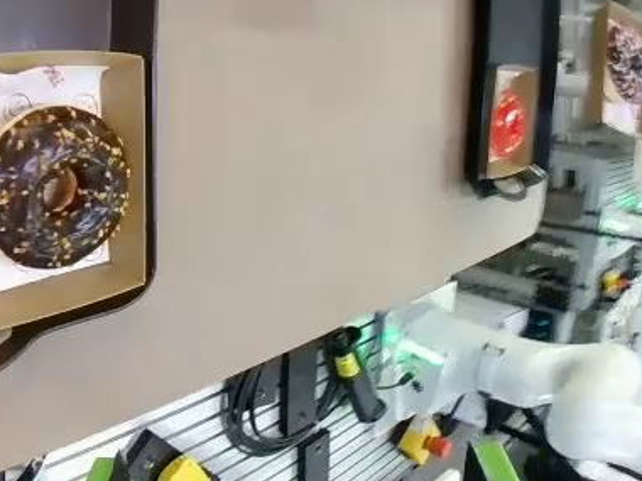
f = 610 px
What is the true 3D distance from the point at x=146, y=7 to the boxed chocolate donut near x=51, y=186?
12.4 cm
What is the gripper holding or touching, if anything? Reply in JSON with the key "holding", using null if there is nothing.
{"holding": null}
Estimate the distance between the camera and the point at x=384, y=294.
67.6 cm
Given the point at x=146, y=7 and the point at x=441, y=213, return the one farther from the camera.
the point at x=441, y=213
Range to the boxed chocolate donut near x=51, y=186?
31.4 cm
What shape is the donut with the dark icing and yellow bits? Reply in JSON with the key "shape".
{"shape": "ring"}
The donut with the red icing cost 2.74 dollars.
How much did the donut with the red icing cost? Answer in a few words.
2.74 dollars
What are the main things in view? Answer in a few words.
Boxed donuts, trays, table, robot arm, cables
